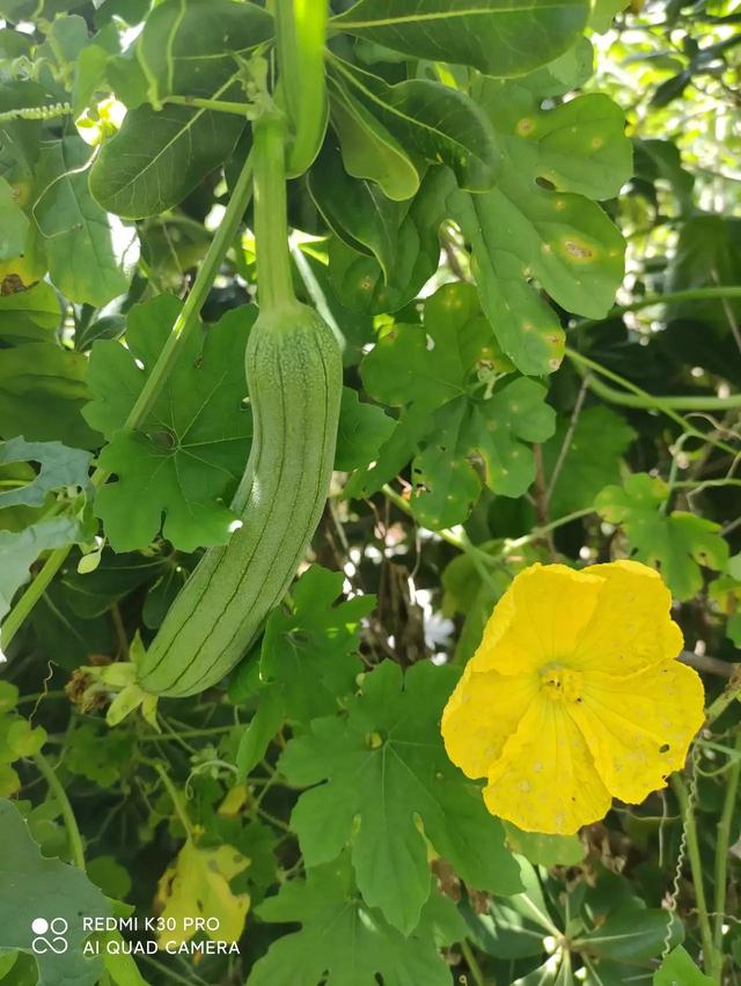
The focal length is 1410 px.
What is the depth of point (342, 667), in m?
0.542
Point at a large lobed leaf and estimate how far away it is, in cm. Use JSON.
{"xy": [394, 795], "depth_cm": 54.0}
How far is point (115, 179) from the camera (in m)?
0.448
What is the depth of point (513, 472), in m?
0.559
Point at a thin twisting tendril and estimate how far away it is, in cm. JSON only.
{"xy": [682, 850], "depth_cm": 56.7}
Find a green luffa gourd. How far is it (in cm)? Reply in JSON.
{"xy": [272, 462], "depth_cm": 43.7}
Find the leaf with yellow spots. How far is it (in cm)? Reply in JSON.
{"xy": [545, 215], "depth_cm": 49.6}
